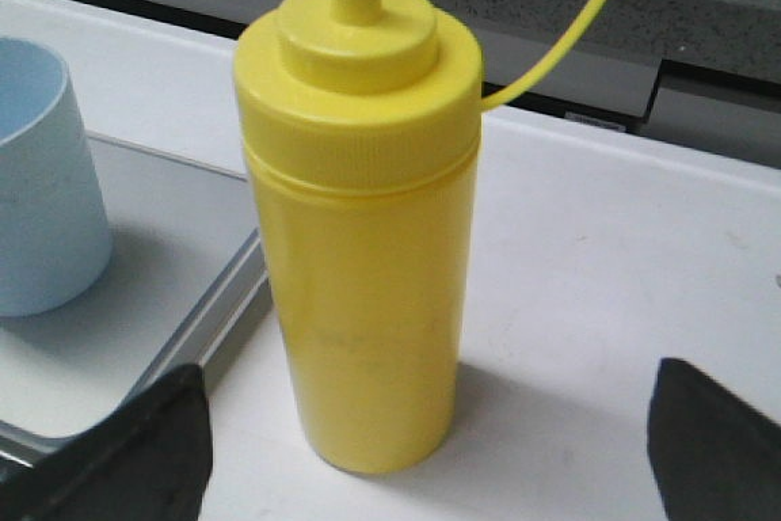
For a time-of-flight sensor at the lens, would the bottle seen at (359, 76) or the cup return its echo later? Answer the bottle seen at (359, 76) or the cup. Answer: The cup
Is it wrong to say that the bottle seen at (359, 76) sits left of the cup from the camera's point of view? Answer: Yes
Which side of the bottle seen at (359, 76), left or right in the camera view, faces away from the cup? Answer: Right
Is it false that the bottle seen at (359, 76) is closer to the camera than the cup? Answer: No
